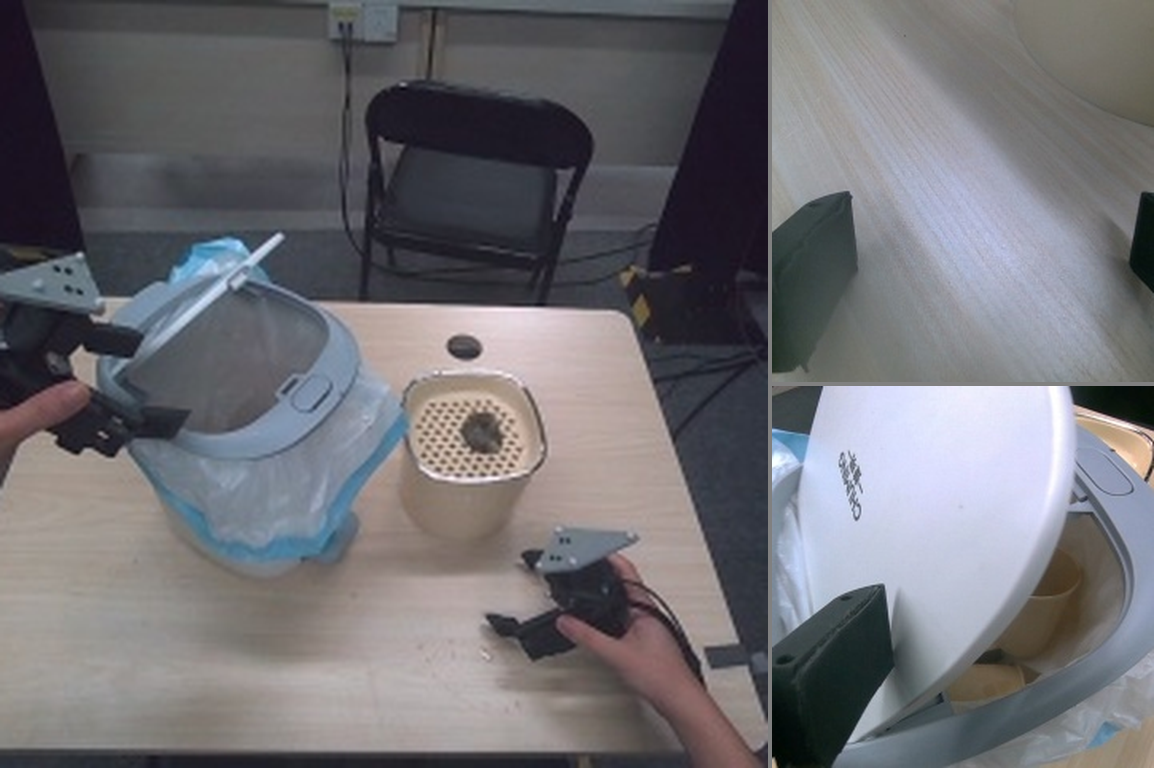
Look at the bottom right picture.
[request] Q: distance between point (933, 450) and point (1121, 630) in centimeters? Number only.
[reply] 9.6
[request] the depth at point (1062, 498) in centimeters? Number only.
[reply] 7.2
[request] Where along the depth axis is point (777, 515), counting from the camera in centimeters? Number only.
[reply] 19.5
